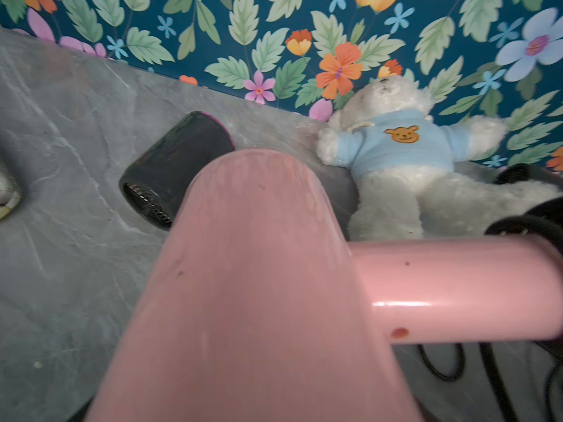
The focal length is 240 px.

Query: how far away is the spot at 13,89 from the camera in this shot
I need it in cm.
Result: 28.2
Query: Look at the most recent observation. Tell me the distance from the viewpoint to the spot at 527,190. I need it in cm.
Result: 24.8
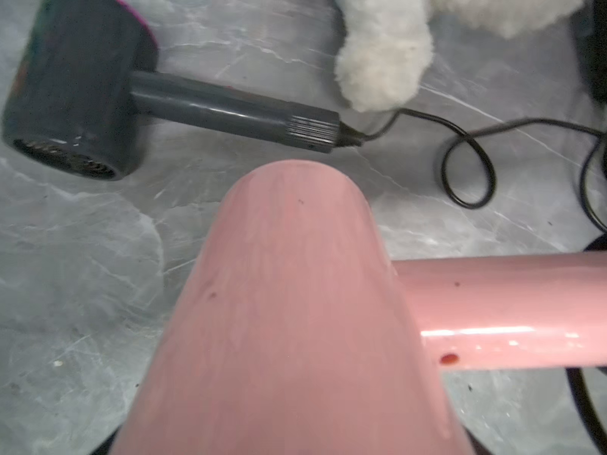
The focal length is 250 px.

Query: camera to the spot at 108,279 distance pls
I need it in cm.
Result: 20.0
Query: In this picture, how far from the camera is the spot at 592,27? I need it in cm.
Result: 30.4
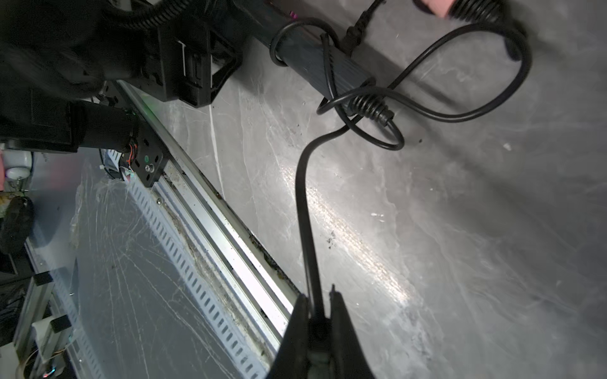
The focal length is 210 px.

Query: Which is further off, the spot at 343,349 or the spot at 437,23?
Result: spot at 437,23
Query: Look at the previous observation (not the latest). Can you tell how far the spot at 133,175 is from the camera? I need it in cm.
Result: 22.0
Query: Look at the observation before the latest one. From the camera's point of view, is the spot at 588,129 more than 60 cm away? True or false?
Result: False
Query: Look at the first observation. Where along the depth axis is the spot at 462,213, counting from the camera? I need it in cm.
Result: 27.3
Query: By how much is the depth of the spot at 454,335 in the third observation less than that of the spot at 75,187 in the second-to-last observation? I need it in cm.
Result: 2.9
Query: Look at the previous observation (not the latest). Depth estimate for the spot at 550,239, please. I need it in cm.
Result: 25.6
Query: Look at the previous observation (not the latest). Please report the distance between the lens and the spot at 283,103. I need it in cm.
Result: 21.8
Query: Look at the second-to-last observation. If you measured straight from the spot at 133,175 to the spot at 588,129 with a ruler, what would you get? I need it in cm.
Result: 47.0
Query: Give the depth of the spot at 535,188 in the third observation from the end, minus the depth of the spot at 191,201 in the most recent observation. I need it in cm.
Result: -6.9
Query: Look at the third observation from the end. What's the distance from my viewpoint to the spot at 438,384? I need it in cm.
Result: 25.8
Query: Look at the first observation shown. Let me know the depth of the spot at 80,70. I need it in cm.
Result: 33.9
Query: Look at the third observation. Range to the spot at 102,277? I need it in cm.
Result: 43.3
